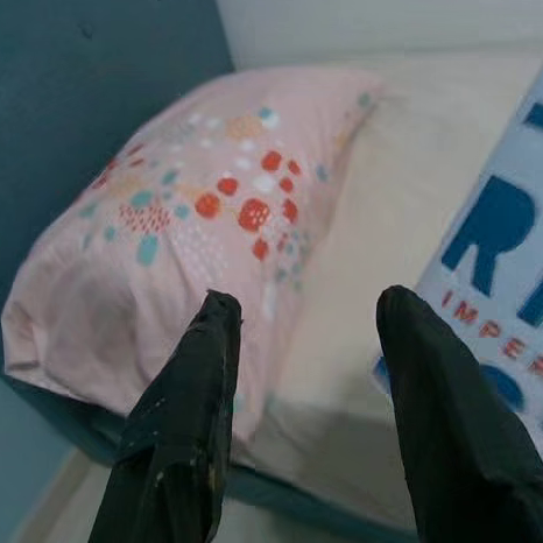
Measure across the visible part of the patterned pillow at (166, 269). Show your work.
Physical span ~ 53.7 cm
Endpoints: (116, 411), (237, 74)
Span in pixels = sqrt((237 - 116)**2 + (411 - 74)**2) = 358 px
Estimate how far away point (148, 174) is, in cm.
58.7
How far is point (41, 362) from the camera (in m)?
0.588
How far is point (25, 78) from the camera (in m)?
0.657
